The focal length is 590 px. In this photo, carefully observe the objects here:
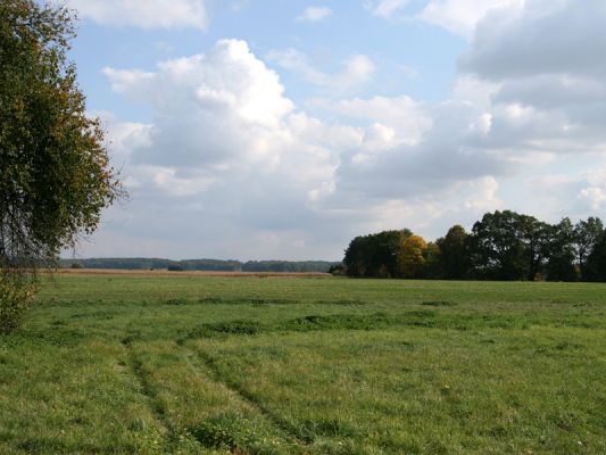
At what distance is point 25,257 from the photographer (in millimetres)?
21657

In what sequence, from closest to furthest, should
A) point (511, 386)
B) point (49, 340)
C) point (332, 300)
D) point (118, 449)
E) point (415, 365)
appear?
point (118, 449) → point (511, 386) → point (415, 365) → point (49, 340) → point (332, 300)

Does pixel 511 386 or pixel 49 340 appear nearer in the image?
pixel 511 386

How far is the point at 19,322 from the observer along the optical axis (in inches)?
825

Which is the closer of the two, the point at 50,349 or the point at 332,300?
the point at 50,349

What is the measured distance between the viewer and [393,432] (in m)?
9.80

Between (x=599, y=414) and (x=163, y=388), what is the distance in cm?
903

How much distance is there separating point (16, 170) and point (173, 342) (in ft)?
25.3

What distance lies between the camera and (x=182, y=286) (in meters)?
71.0

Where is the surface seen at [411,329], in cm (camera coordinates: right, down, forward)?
(479, 451, 2606)

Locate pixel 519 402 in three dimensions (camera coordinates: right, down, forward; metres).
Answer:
(4.51, 3.64, 12.24)

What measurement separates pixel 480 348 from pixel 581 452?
431 inches

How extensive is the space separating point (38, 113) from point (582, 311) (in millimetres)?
33354

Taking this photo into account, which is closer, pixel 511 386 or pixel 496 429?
pixel 496 429

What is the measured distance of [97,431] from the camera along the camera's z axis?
31.1ft

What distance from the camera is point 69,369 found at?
49.1ft

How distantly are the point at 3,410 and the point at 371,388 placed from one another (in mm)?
7484

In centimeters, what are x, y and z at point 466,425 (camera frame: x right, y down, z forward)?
(293, 355, 1050)

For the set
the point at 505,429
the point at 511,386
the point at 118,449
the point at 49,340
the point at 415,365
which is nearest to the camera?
the point at 118,449

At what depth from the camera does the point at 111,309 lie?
34935 mm

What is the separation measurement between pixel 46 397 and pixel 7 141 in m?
9.28

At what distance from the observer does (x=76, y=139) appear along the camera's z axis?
19.8m

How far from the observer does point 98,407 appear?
11026 millimetres
